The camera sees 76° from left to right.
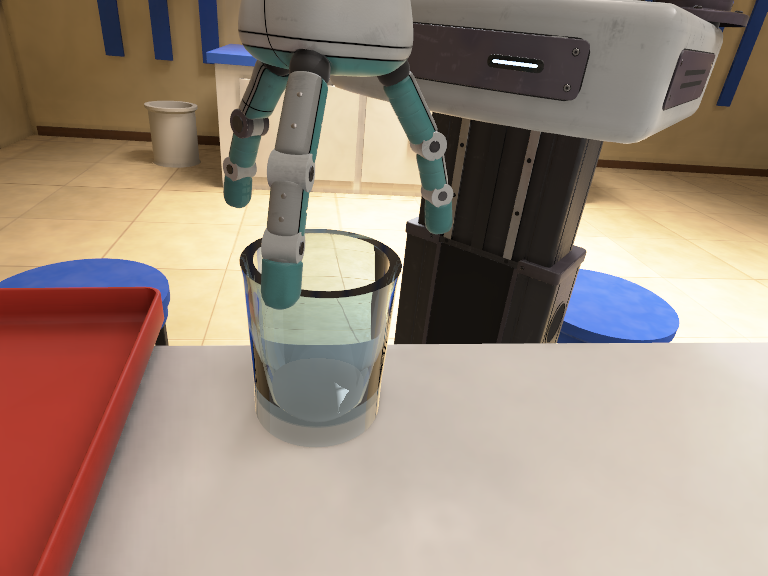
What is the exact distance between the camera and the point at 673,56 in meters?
0.289

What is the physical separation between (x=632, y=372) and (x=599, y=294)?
1171 millimetres

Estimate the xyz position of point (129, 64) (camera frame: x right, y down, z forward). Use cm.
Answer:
(-217.1, -190.6, 419.9)

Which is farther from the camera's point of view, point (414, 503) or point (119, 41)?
point (119, 41)

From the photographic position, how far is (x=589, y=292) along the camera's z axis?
1413 millimetres

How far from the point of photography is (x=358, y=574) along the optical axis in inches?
7.52

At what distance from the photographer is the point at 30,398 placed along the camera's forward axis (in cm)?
25.4

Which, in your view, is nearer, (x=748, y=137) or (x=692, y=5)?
(x=692, y=5)

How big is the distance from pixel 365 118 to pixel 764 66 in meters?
4.388

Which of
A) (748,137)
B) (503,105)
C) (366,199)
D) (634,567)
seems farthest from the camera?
(748,137)

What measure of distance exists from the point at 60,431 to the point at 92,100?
5003mm

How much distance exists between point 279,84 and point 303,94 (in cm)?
6.6

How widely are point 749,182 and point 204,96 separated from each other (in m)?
5.569

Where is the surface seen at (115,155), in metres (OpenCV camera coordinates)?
(-2.186, -1.079, 4.007)

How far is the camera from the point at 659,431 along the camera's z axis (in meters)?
0.278

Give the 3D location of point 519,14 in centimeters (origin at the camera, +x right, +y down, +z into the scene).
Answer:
(8.4, -16.9, 30.4)

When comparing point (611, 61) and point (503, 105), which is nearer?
point (611, 61)

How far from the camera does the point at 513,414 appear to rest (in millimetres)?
280

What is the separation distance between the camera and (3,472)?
214mm

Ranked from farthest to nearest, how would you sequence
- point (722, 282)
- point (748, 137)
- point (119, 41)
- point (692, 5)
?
point (748, 137) > point (119, 41) > point (722, 282) > point (692, 5)

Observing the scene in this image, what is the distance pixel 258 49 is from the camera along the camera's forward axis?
0.650 ft

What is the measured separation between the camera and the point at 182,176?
12.055 feet

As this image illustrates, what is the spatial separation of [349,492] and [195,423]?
0.292 ft
